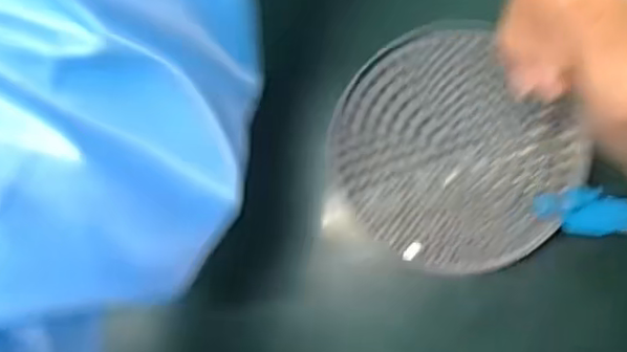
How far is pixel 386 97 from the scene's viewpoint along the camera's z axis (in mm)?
327

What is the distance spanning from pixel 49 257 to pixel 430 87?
201 millimetres

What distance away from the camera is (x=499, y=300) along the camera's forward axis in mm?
343

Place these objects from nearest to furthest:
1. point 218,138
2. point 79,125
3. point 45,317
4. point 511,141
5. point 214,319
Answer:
point 45,317, point 79,125, point 218,138, point 511,141, point 214,319

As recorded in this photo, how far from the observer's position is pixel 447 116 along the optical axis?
0.321 m

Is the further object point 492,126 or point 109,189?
point 492,126

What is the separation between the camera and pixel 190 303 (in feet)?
1.148

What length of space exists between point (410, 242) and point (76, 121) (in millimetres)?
171

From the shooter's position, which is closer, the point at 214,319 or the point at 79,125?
the point at 79,125

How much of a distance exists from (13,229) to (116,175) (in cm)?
3.5

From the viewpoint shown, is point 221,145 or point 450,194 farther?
point 450,194

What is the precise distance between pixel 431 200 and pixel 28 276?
0.636 feet

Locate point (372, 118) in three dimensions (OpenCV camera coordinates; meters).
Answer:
(0.029, -0.028, 0.327)

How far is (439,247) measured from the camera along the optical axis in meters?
0.316

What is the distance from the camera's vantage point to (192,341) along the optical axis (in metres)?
0.350

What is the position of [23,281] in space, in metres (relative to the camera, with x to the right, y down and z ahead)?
(-0.077, 0.028, 0.178)

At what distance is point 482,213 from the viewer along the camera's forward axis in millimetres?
315

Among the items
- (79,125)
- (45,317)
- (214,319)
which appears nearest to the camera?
(45,317)

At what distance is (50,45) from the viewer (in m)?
0.201

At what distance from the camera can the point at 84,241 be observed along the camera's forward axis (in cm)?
19.1

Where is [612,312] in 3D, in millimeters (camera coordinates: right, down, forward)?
(147, 67, 327)

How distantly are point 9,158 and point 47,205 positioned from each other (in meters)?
0.018

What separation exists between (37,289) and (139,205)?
39 mm
